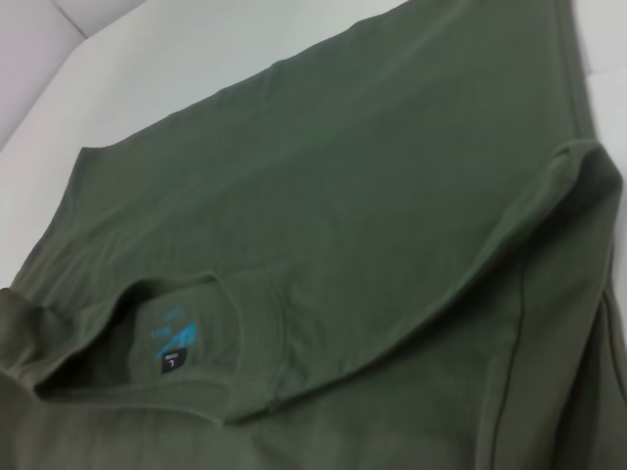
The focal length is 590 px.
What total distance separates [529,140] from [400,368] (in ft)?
0.46

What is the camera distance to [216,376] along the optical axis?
324mm

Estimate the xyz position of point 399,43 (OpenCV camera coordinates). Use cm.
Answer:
(6.1, -14.7, 45.1)

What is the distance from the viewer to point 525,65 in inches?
13.74

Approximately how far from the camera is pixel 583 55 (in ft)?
1.08

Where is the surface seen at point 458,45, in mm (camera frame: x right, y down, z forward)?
(94, -130, 403)

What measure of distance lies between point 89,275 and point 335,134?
0.773ft

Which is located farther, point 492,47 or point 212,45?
point 212,45

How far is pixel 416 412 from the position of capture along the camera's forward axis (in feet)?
0.80

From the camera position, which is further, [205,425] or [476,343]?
[205,425]

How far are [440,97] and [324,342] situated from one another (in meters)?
0.18

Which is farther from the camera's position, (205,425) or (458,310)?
(205,425)

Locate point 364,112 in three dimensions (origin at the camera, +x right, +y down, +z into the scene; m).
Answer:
(0.032, -0.088, 0.417)

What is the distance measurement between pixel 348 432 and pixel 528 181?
0.14 metres

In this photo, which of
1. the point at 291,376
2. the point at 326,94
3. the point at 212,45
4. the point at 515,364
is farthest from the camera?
the point at 212,45

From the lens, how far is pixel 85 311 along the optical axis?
45.4 cm

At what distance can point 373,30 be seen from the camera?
0.49m

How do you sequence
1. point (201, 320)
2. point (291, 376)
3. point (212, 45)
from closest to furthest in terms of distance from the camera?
1. point (291, 376)
2. point (201, 320)
3. point (212, 45)

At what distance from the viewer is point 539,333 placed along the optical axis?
23.7 centimetres

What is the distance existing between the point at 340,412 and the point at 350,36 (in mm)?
346

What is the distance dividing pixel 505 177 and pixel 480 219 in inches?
1.10

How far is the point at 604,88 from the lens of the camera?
306mm

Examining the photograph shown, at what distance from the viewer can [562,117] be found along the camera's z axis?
30.8 cm
